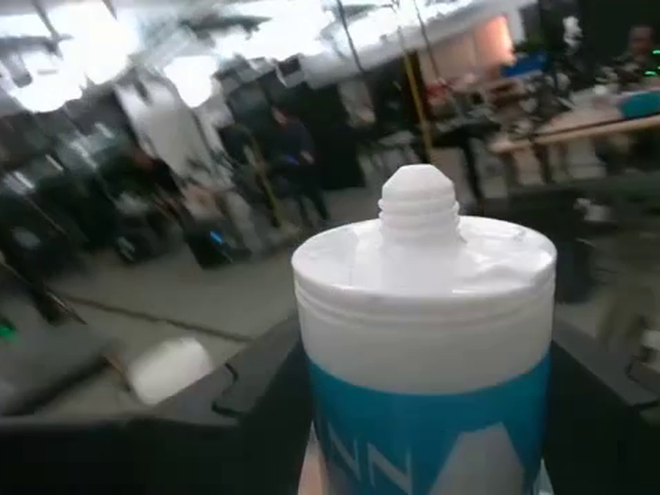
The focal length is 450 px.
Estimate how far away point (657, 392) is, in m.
0.06
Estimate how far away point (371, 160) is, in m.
5.57
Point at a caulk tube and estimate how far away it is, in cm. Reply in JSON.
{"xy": [425, 282], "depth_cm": 6.8}
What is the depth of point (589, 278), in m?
2.30
